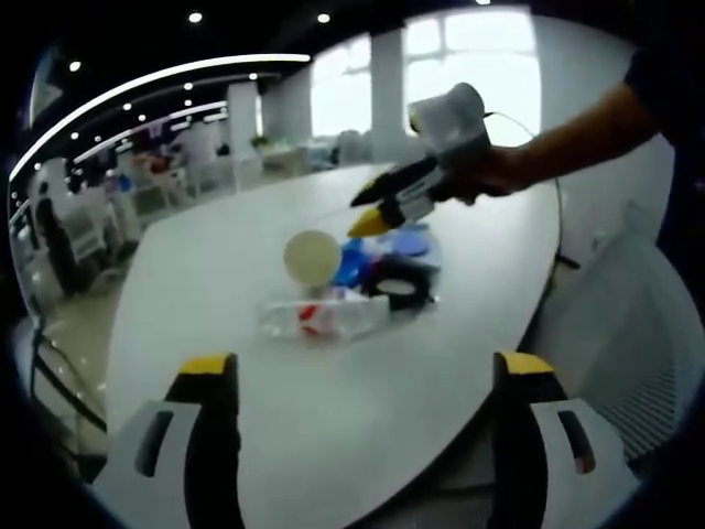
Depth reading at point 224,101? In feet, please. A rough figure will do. In this image, the depth of point 224,101 is roughly 13 feet.
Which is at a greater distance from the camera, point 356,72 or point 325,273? In terms of distance to the camera, between point 356,72 and point 325,273 the larger belongs to point 356,72.
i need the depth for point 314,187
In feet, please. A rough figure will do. From the viewpoint of this photo, point 314,187 is 3 feet away.
